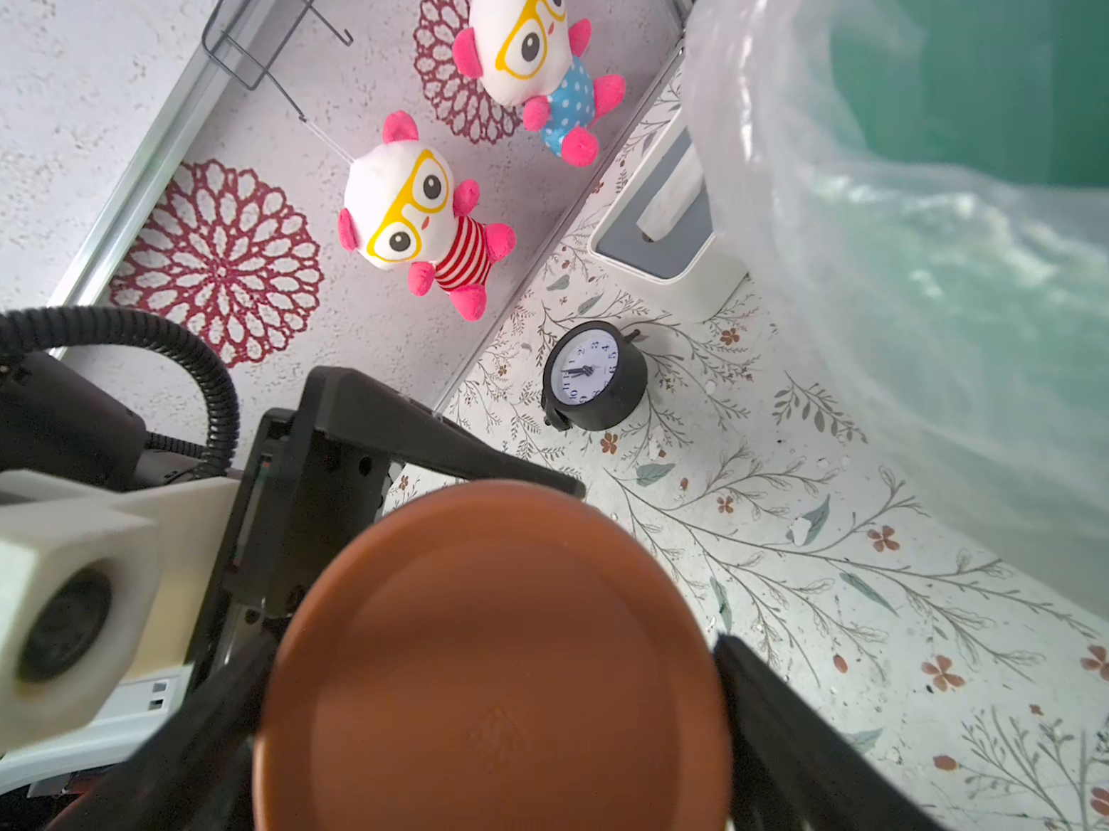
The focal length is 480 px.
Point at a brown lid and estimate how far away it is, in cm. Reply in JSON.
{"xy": [490, 664], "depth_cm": 7.5}
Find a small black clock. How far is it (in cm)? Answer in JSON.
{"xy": [594, 376], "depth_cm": 41.7}
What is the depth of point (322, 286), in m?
0.58
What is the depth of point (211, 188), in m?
0.49
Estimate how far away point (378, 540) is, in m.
0.08
